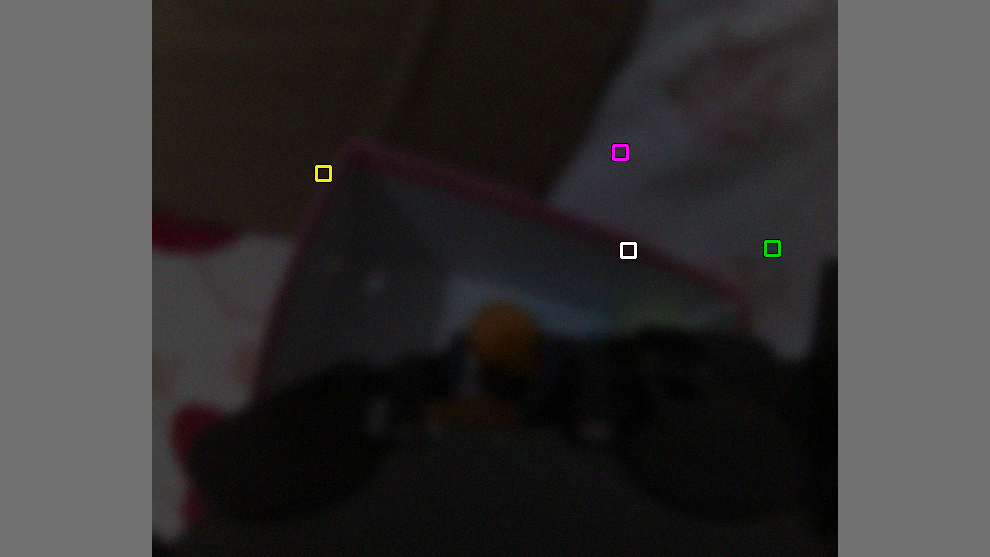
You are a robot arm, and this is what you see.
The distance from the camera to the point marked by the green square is 18.1 centimeters.
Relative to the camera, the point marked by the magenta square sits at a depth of 17.9 centimeters.
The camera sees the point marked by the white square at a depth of 16.2 centimeters.
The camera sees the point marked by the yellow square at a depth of 14.4 centimeters.
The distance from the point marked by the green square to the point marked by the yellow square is 30.9 centimeters.
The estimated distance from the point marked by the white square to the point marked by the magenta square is 6.3 centimeters.
